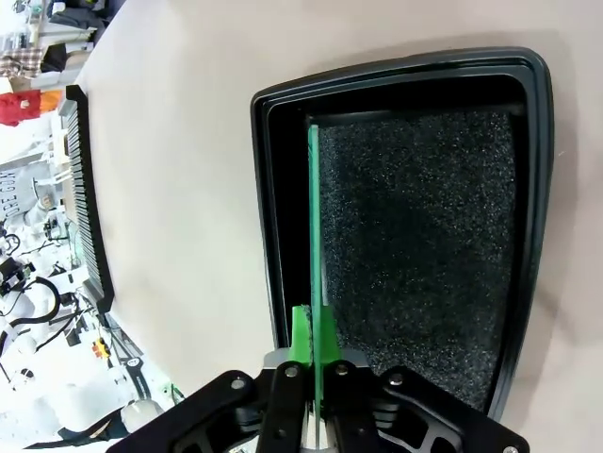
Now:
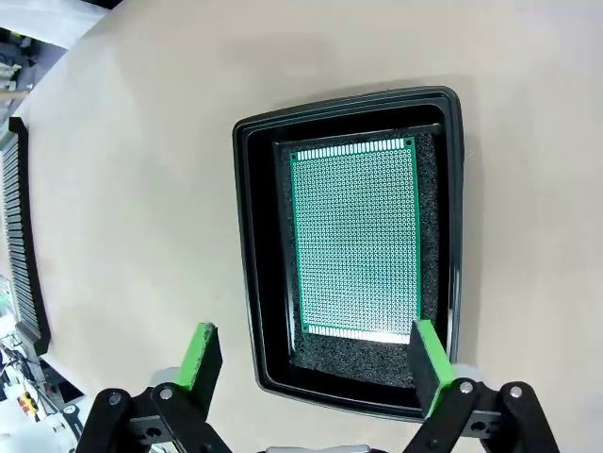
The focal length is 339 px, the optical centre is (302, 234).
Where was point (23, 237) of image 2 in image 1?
[86, 200]
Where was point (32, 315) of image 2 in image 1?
[96, 275]
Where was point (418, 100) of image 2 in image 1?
[489, 67]
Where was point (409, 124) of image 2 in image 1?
[477, 100]
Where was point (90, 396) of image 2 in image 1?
[148, 355]
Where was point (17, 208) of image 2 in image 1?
[80, 172]
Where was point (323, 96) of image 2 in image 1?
[369, 57]
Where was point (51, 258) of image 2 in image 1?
[112, 222]
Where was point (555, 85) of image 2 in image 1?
out of view
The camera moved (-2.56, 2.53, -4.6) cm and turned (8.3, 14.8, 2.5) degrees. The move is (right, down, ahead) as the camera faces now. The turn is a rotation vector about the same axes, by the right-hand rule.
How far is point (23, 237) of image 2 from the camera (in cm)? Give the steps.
Same point in image 1: (86, 200)
Lens distortion: too large to triangulate
Depth ≈ 50.4 cm
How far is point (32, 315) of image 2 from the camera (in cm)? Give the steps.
Same point in image 1: (96, 275)
Lens distortion: too large to triangulate
Depth ≈ 53.3 cm
